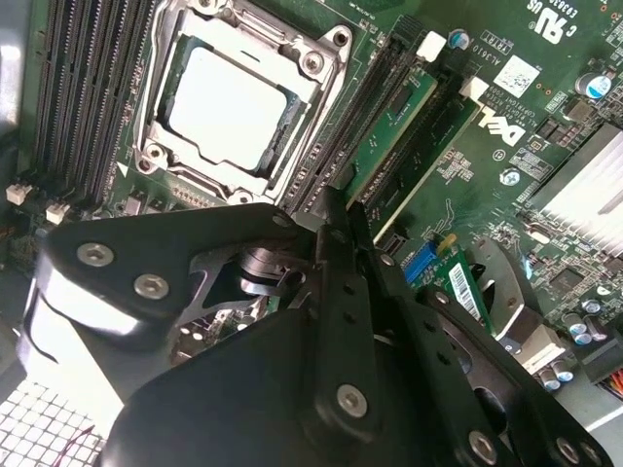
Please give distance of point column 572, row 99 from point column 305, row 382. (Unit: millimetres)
154 millimetres.
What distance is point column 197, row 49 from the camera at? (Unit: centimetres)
15.2 centimetres.
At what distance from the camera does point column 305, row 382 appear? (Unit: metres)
0.070 metres.
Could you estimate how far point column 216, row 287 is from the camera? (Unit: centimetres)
10.6 centimetres.
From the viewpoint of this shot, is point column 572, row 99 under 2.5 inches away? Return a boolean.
False
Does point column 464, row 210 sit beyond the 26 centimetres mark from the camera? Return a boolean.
False
